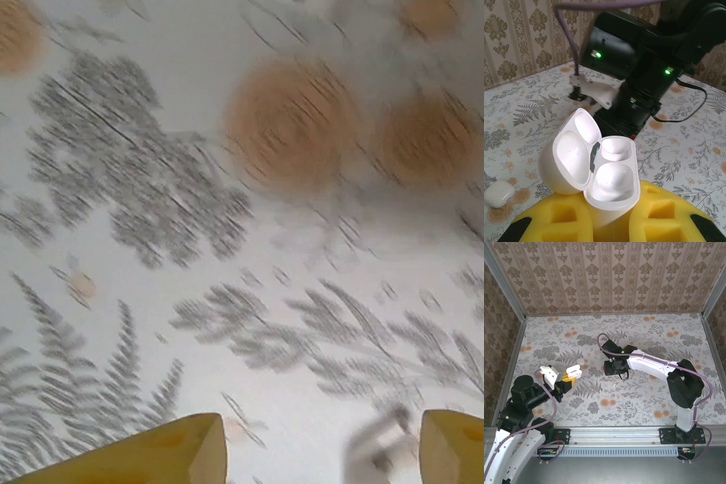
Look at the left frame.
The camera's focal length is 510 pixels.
Aiming the tool tip at the blurred white earbud @ x=376, y=463 without moving forward requires 0.02 m to the right and 0.07 m down.
The blurred white earbud @ x=376, y=463 sits 0.17 m from the camera.
